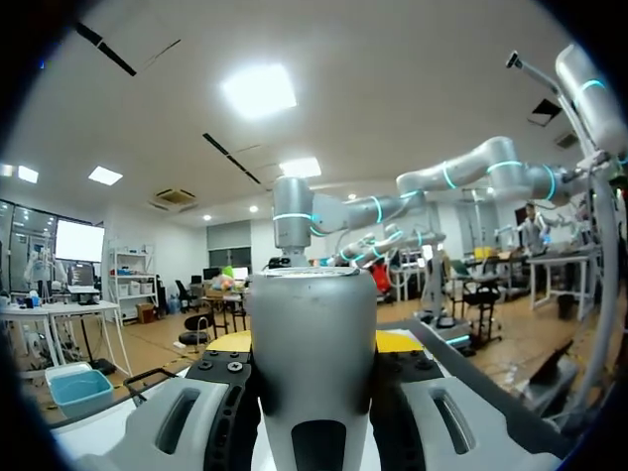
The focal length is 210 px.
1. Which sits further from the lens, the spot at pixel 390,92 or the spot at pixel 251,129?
It's the spot at pixel 251,129.
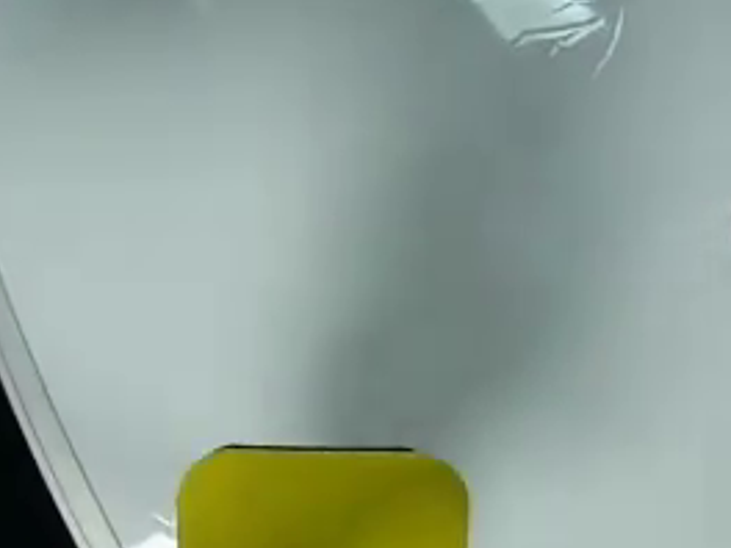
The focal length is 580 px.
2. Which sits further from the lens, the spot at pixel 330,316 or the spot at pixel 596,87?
It's the spot at pixel 596,87.
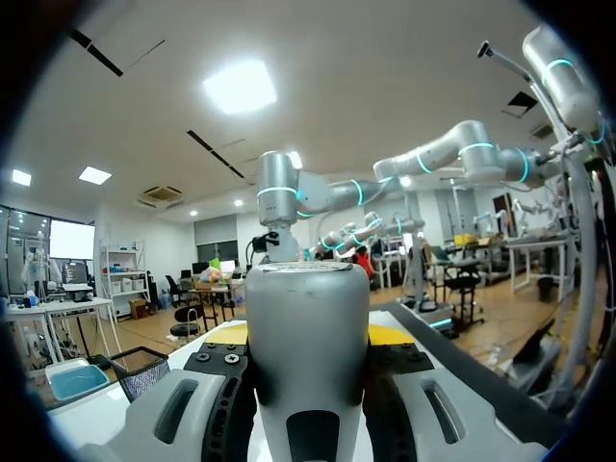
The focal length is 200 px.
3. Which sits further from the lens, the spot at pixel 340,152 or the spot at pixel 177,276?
It's the spot at pixel 177,276.
